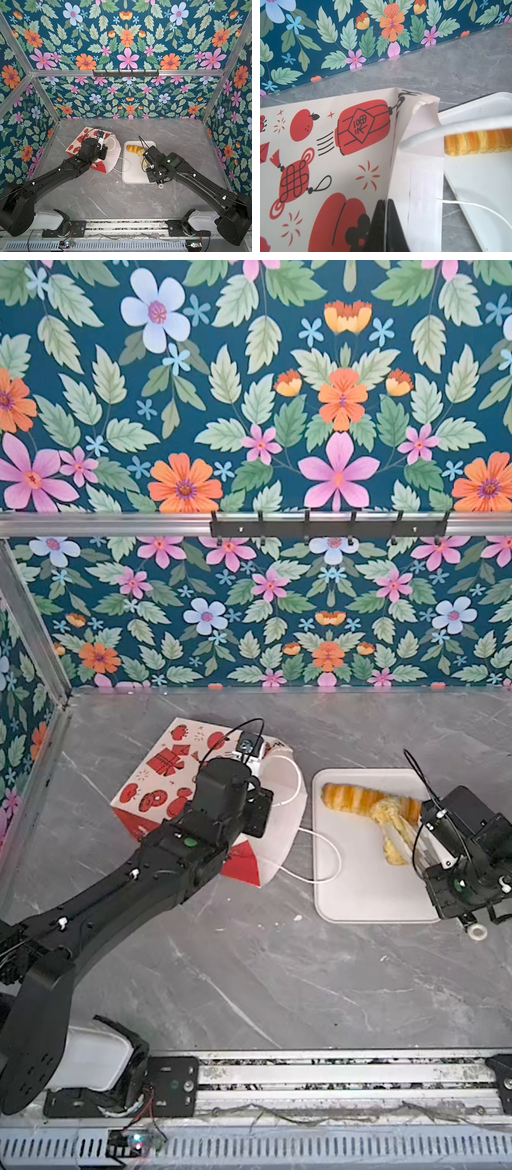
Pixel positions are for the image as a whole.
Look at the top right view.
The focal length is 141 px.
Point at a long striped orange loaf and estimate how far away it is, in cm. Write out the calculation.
Location: (498, 141)
Edges: (500, 129), (503, 152)
Span in the image = √((503 - 500)² + (152 - 129)²) = 23 px
True span ≈ 3.8 cm
Depth = focal length · true span / span in the image = 141 · 3.8 / 23 = 23.3 cm
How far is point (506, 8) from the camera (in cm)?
44.9
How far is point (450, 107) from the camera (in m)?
0.32
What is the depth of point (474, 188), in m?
0.23
